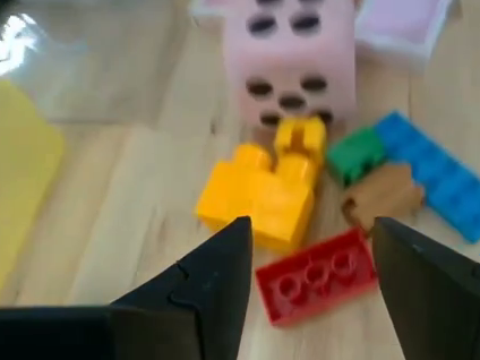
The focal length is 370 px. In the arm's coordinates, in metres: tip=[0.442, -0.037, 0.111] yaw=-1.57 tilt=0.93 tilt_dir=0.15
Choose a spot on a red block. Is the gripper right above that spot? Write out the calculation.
Red block: at (315, 281)
Spot straight below the gripper: (341, 306)
Offset right in the image ≈ -0.012 m
Offset up in the image ≈ 0.014 m
Image right, in the arm's axes = (cos(yaw), sin(yaw)) = (cos(-1.57), sin(-1.57)) = (0.001, -1.000)
Image up, in the arm's axes = (-sin(yaw), cos(yaw)) = (1.000, 0.001)
Move = offset right × image right + offset up × image up = -0.012 × (0.001, -1.000) + 0.014 × (1.000, 0.001) = (0.014, 0.012) m
Goal = tip + move = (0.442, -0.037) + (0.014, 0.012) = (0.456, -0.025) m
Distance to move = √(0.014² + 0.012²) = 0.018 m
Lined up (within 0.02 m)? 0.018 < 0.02, so yes
